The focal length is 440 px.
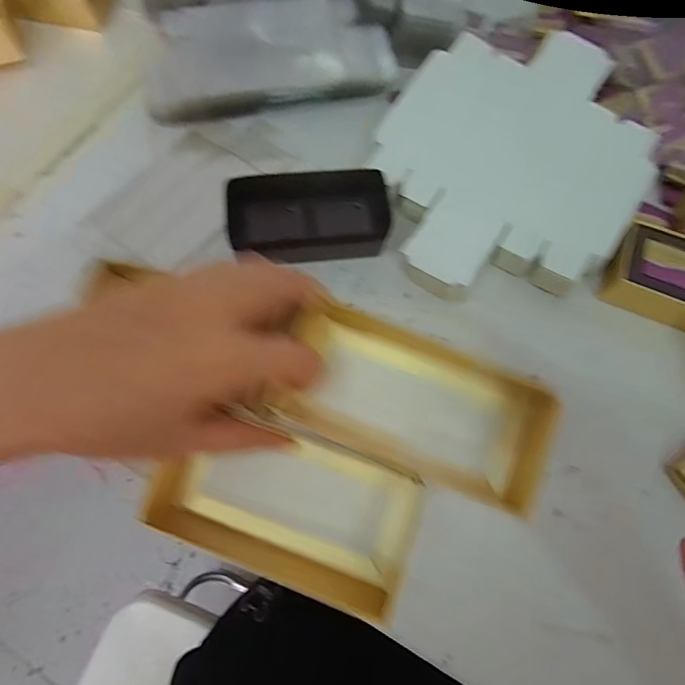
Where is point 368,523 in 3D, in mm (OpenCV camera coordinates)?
(12, 86, 208)

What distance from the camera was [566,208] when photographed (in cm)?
31.6

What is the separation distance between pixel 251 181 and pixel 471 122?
17.7 cm

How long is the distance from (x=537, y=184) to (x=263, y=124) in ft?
0.747

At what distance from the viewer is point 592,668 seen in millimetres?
238

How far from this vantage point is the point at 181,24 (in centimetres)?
35.4

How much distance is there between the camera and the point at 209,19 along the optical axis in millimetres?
353

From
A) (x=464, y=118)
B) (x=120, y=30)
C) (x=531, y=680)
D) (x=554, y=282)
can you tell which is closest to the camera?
(x=531, y=680)

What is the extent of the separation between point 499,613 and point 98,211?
0.392 meters

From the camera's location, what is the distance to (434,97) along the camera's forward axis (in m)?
0.342

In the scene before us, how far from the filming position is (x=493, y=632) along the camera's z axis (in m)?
0.251

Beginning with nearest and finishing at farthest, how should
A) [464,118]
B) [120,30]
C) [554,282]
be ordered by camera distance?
[554,282] < [464,118] < [120,30]

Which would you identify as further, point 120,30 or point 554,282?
point 120,30

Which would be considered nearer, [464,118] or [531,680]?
[531,680]

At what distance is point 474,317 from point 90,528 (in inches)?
38.55

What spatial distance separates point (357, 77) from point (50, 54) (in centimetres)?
27.5

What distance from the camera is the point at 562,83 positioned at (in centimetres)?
35.8

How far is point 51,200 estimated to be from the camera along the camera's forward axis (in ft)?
1.116

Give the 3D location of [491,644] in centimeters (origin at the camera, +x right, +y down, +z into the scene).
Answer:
(8.5, 17.3, 24.9)

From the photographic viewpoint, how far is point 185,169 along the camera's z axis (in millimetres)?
358

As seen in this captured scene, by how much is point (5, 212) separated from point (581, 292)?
0.441 meters

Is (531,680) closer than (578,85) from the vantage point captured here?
Yes

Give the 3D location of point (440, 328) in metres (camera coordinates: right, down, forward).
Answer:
(0.071, -0.010, 0.316)
